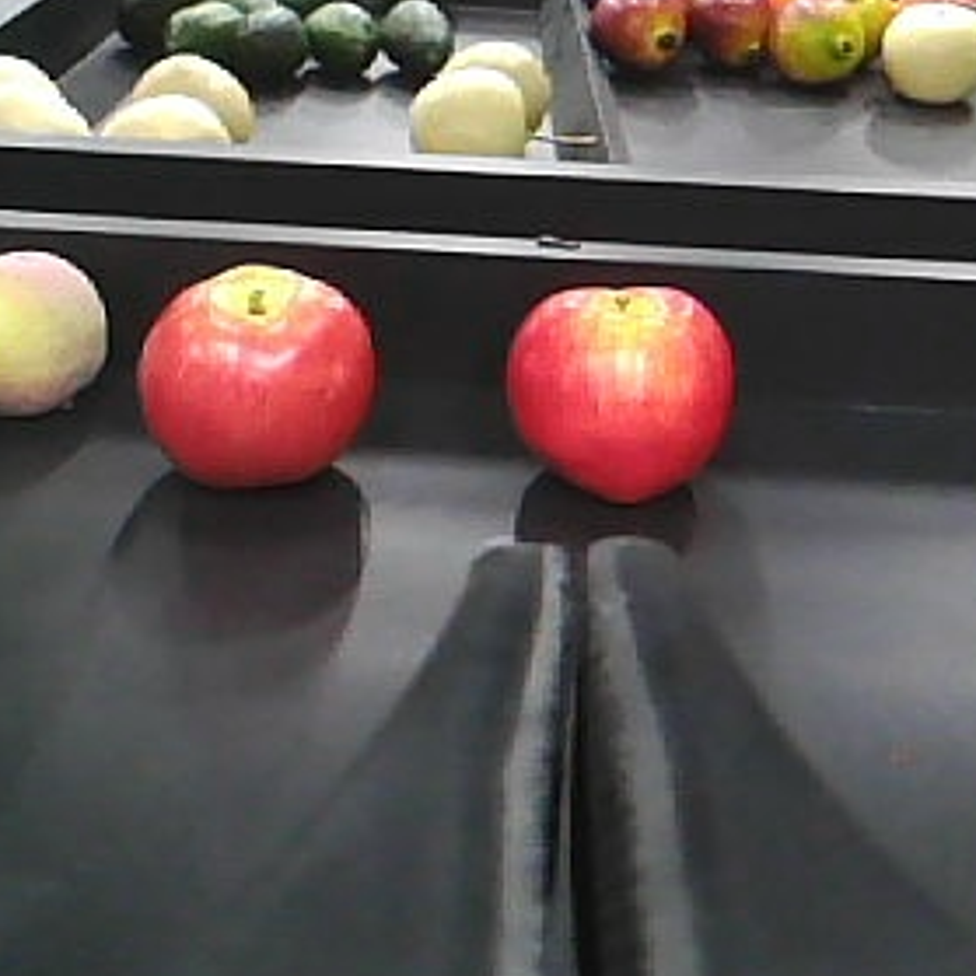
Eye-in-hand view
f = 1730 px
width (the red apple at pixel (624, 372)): 9.5 centimeters
